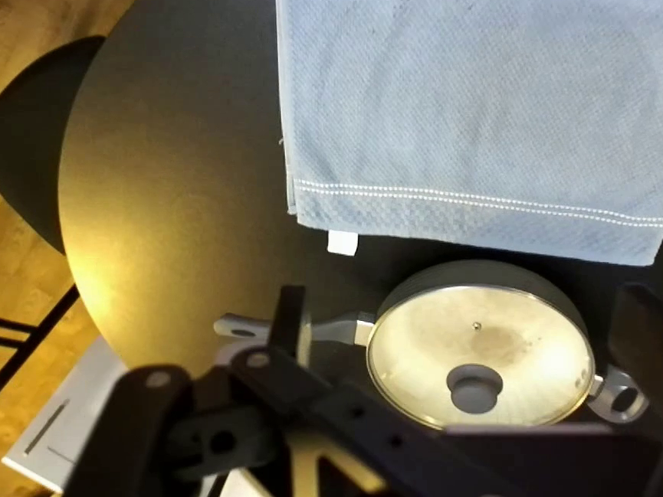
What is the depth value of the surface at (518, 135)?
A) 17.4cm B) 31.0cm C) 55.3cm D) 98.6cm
C)
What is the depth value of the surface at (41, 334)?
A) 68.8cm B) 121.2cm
B)
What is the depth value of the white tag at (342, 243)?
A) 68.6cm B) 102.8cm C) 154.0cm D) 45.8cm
A)
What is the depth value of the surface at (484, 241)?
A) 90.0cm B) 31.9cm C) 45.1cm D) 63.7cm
D)
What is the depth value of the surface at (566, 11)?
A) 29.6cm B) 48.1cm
B)
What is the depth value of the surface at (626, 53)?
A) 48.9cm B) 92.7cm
A)
